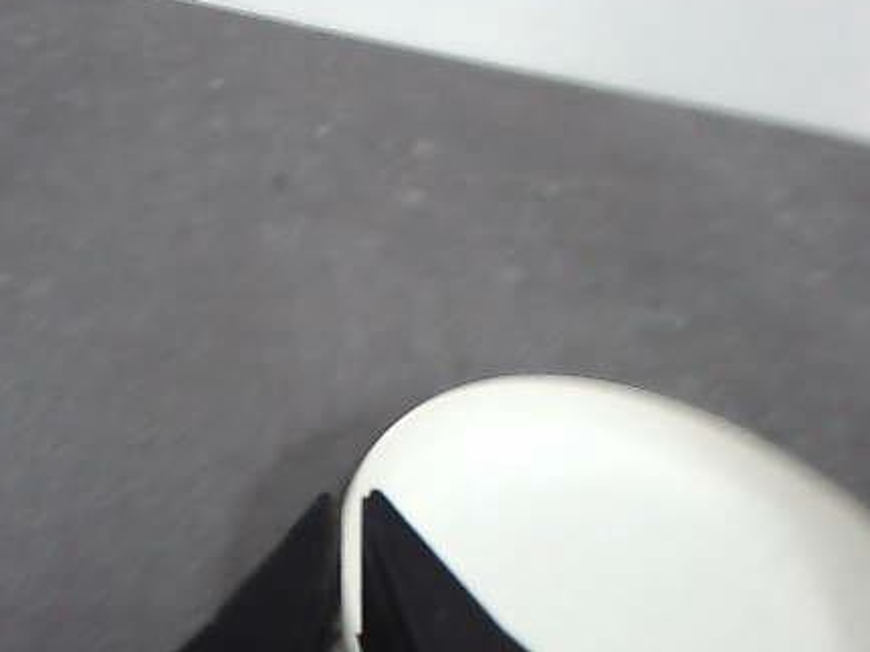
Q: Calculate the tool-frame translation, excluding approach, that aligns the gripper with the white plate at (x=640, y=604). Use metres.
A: Right: 0.092 metres; down: 0.125 metres
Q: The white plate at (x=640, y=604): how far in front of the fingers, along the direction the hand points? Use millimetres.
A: 138 millimetres
